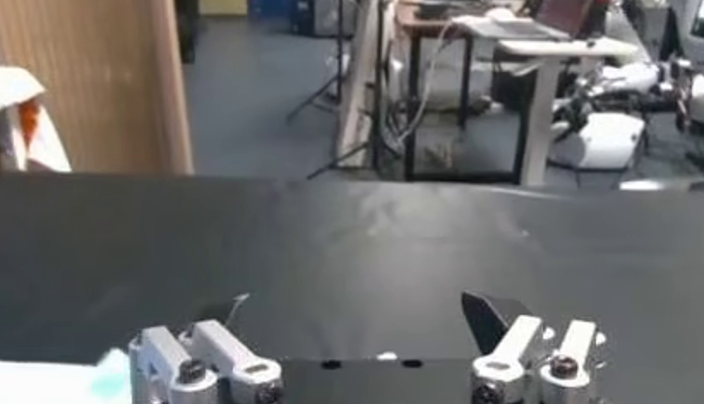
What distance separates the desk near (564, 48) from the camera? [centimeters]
147.3cm

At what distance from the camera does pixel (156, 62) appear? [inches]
77.2in

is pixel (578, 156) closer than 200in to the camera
yep

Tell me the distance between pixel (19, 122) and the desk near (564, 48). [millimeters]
1348mm

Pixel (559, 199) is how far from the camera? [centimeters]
63.4cm

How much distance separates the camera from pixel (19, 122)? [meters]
1.240m

